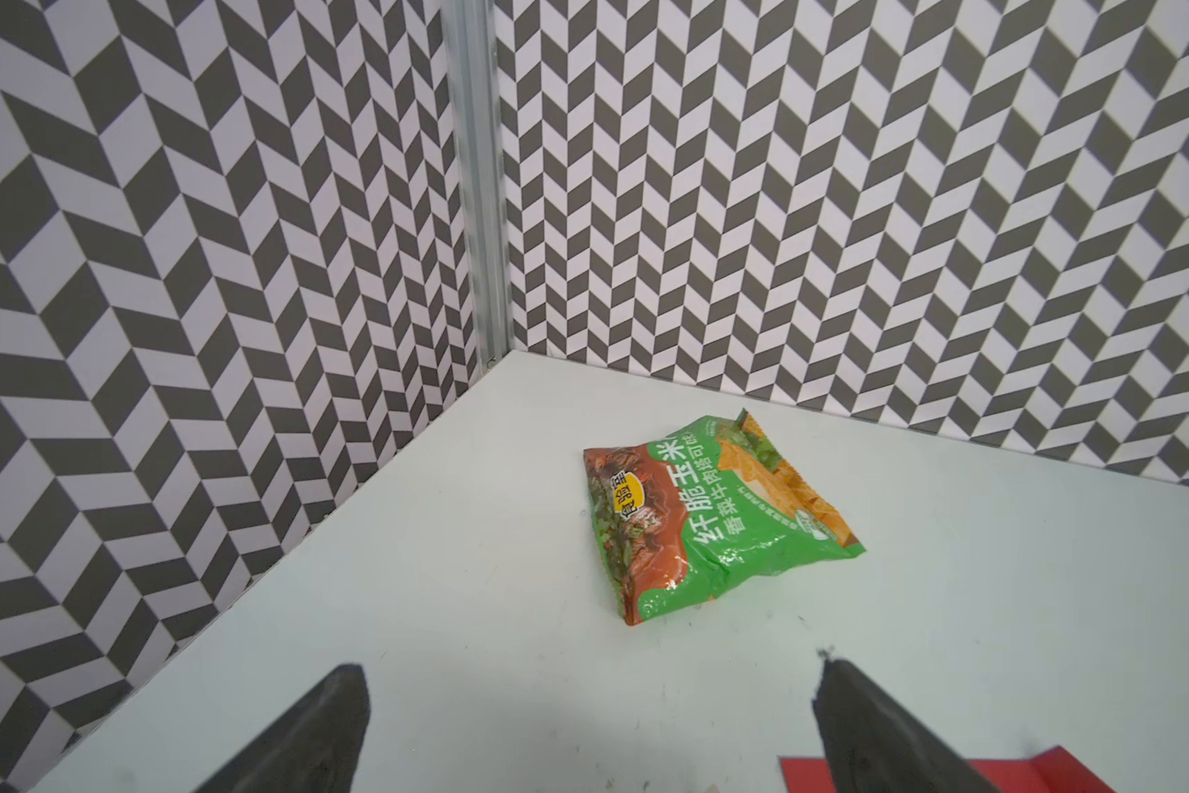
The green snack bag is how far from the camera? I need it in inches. 10.4 inches
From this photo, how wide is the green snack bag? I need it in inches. 5.3 inches
